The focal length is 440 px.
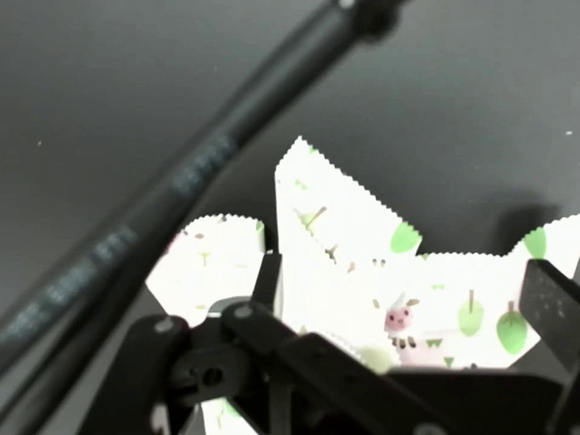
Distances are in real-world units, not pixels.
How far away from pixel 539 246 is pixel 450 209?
0.04m

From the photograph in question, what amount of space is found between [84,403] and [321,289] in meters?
0.17

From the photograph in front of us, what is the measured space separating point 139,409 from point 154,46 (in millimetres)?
162

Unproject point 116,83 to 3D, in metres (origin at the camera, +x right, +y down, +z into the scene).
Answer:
(-0.077, -0.060, 0.204)

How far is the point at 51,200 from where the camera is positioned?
0.22 meters

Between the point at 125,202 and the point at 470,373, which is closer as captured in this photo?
the point at 470,373

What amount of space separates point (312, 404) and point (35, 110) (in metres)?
0.19

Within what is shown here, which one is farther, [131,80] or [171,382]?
[131,80]

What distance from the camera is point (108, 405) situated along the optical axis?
84 mm

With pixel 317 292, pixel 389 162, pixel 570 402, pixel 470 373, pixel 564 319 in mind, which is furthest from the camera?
pixel 389 162

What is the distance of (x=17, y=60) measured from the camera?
0.676ft

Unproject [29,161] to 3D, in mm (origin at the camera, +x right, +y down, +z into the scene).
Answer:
(-122, -27, 218)

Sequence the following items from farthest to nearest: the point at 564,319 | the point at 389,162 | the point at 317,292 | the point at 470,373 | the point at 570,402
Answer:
1. the point at 389,162
2. the point at 317,292
3. the point at 564,319
4. the point at 470,373
5. the point at 570,402

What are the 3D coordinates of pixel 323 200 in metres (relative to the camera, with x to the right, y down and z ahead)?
(0.015, -0.007, 0.192)

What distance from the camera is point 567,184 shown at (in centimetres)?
19.5

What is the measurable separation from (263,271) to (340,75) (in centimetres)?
10.0

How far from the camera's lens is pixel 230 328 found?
0.360 feet

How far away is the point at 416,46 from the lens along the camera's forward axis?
0.19 metres

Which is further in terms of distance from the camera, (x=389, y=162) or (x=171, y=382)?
(x=389, y=162)

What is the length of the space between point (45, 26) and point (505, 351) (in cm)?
23.9

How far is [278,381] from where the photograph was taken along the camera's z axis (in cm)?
9.4

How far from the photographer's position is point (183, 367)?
0.352ft

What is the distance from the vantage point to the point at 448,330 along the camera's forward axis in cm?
18.8
